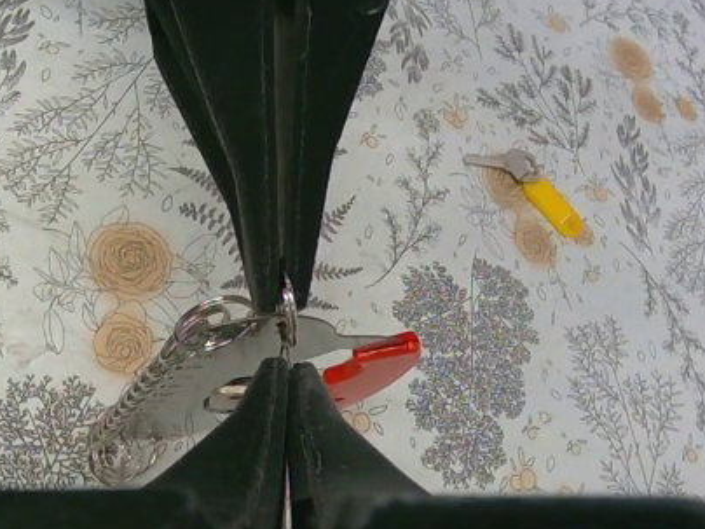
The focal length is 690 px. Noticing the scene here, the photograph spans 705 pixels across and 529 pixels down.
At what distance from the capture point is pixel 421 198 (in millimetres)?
397

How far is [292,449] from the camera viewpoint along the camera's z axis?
9.7 cm

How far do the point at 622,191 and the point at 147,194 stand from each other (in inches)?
12.22

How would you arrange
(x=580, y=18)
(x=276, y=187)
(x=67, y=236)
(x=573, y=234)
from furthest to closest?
1. (x=580, y=18)
2. (x=573, y=234)
3. (x=67, y=236)
4. (x=276, y=187)

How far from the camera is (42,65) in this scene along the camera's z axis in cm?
33.1

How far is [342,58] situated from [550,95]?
14.88 inches

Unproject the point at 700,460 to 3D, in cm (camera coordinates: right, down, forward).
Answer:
(20.0, 11.3, 40.5)

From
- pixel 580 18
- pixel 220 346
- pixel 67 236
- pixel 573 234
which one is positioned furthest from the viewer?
pixel 580 18

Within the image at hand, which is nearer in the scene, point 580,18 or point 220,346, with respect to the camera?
point 220,346

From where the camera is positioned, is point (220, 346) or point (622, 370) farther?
point (622, 370)

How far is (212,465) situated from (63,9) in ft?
1.098

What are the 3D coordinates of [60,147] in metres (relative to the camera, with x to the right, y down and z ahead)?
(-0.140, -0.056, 0.318)

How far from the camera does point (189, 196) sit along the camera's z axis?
33.6cm

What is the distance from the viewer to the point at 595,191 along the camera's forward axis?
1.501 feet

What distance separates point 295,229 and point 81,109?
8.95 inches

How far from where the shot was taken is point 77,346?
286 mm

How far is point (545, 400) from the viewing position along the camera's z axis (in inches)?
14.82

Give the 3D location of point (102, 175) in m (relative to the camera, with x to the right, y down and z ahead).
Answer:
(-0.121, -0.043, 0.322)

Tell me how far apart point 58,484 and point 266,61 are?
20.9 cm

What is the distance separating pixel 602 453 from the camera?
379 millimetres

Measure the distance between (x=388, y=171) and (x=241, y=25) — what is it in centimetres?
27.4

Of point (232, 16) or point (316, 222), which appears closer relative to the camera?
point (232, 16)

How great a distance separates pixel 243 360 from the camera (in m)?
0.176
